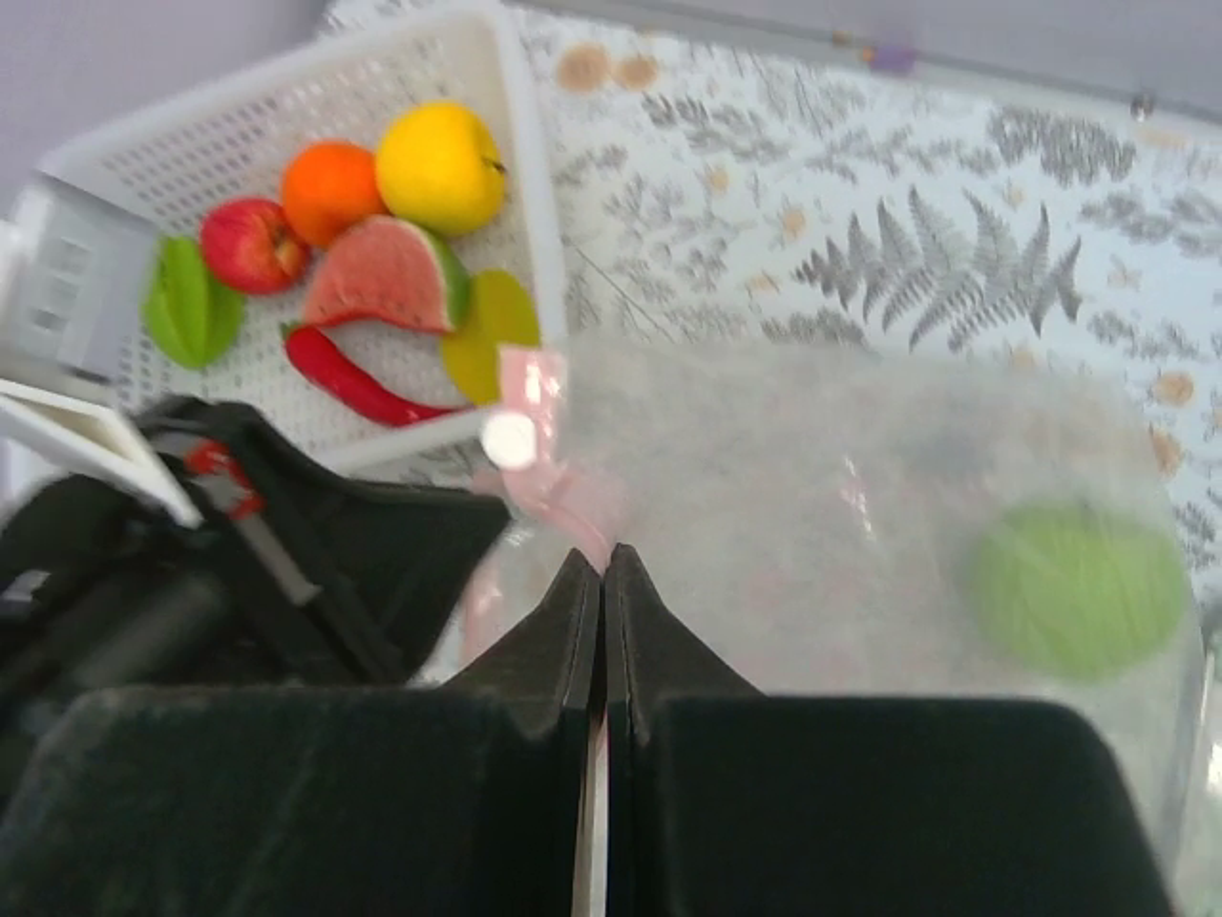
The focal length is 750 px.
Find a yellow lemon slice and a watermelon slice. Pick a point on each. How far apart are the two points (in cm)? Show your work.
Yellow lemon slice: pixel (503, 316), depth ≈ 43.1 cm
Watermelon slice: pixel (388, 272), depth ≈ 45.5 cm
Offset in the image plane ≈ 8.0 cm
Depth offset = 45.5 − 43.1 = 2.4 cm
Straight-line distance = √(offset in the image plane² + depth offset²) = √(8.0² + 2.4²) = 8.4 cm
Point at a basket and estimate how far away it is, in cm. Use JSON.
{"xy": [214, 144], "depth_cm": 48.9}
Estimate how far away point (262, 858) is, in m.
0.030
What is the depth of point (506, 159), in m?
0.480
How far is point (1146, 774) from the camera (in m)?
0.356
